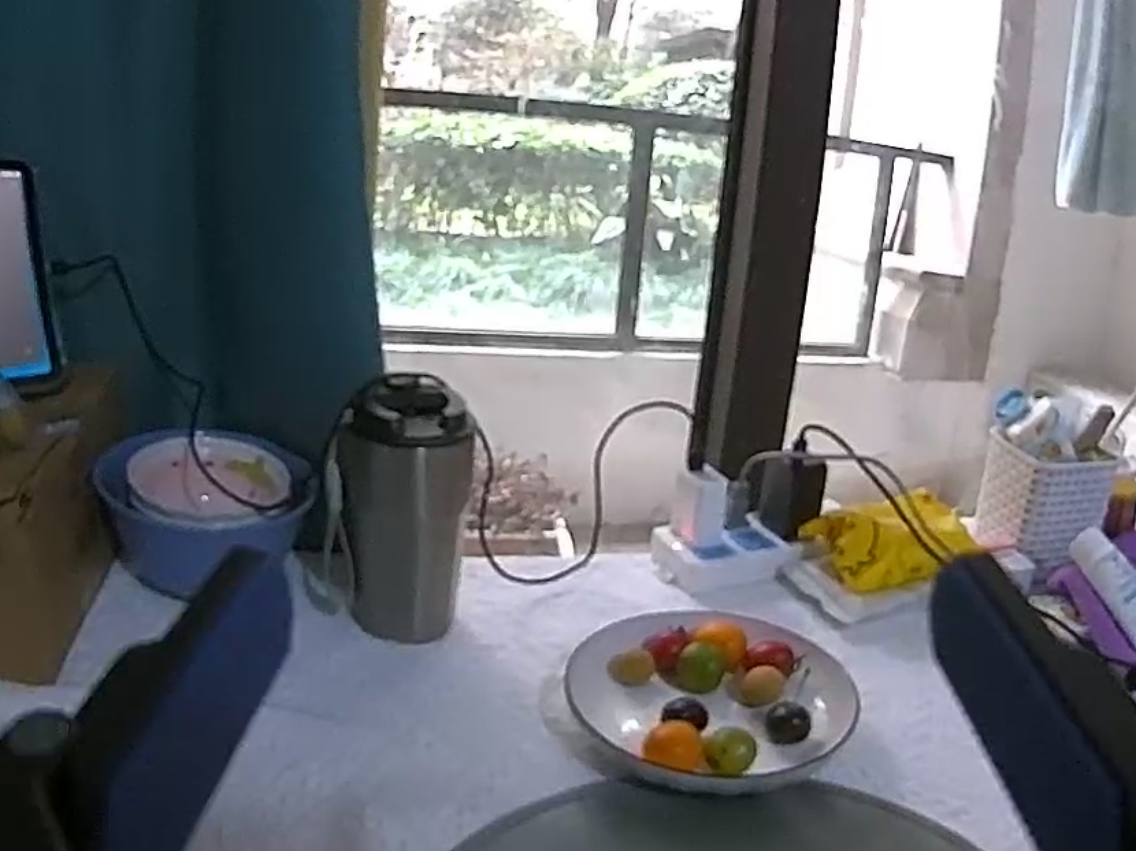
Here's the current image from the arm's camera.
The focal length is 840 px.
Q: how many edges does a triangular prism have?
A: nine edges
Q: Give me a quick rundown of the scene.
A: A table with a white covering sits by a window that looks out on greenery. On it are a dish of small colorful fruit, a metal travel cup, nested basins, a power strip with cables and a white basket of odds and ends. A teal curtain hangs on the left.
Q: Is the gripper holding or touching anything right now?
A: No, the jaws are open with nothing between them in their grip.
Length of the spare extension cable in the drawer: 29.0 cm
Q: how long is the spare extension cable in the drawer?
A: The spare extension cable is 29.0 cm long.
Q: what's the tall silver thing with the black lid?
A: a metal travel tumbler
Q: What's the minimum gripper opening that fits around the steel tumbler @ column 408, row 512, in centimetres? Return JSON.
A: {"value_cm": 7.6}
